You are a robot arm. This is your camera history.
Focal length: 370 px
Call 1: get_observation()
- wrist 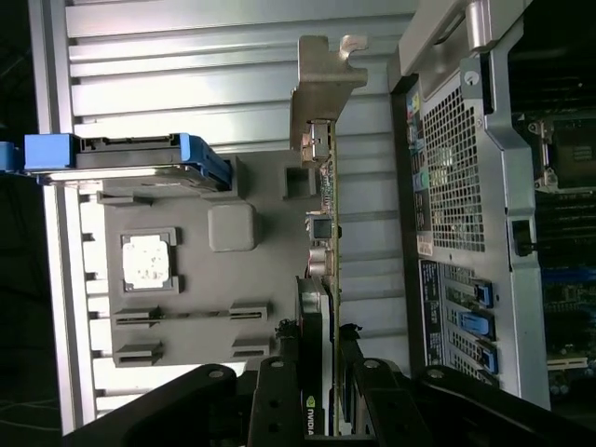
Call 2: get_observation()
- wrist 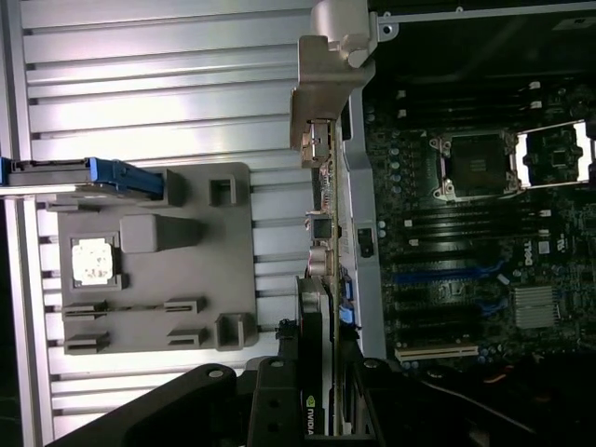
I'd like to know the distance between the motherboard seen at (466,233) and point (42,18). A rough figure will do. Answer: 0.54 m.
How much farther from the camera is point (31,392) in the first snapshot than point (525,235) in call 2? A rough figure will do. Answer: 0.83 m.
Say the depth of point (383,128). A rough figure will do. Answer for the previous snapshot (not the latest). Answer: 0.37 m.
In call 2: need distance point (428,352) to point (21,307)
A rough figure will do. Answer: 0.46 m.
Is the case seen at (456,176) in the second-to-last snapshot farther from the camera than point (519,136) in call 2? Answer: No.
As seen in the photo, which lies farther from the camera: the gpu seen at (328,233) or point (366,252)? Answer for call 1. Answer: Point (366,252).
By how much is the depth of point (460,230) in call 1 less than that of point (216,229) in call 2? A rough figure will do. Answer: 0.15 m.
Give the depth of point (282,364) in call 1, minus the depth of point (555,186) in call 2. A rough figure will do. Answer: -0.29 m.
